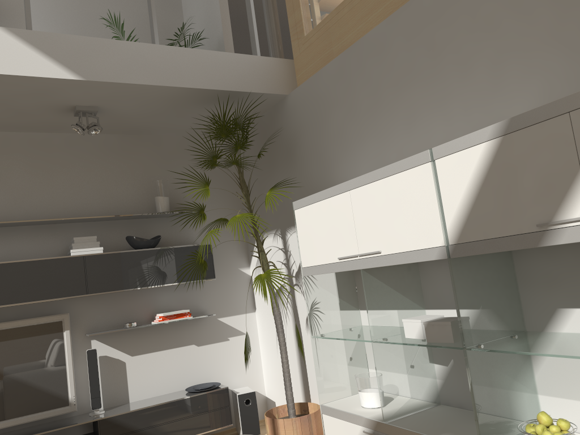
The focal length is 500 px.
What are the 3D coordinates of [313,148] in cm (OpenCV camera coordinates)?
(17, -50, 368)

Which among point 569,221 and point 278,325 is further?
point 278,325

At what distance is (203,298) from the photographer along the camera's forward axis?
4483mm

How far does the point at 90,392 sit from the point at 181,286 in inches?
42.9

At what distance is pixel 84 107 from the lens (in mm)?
3615

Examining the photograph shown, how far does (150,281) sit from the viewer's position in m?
3.98

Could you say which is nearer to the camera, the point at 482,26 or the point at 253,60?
the point at 482,26

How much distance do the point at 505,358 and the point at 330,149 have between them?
1.83 meters

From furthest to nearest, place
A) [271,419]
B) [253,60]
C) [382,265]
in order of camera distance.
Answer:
[253,60] > [271,419] > [382,265]

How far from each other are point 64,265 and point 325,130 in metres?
2.15

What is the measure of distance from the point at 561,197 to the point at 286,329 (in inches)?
113

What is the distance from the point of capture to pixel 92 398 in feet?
12.5

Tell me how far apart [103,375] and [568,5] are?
3874mm

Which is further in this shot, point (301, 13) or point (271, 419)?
point (301, 13)

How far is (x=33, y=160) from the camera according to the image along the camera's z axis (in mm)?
3992

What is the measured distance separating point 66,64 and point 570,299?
10.1 feet

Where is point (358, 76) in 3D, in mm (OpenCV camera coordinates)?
(433, -892, 3183)

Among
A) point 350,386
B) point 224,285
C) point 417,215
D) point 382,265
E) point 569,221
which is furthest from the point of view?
point 224,285

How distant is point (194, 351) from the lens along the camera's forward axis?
4.37 metres

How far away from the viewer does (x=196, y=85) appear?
141 inches

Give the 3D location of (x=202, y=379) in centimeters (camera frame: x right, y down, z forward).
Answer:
(-76, 141, 436)

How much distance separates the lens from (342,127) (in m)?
3.35

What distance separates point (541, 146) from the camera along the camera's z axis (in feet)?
5.65
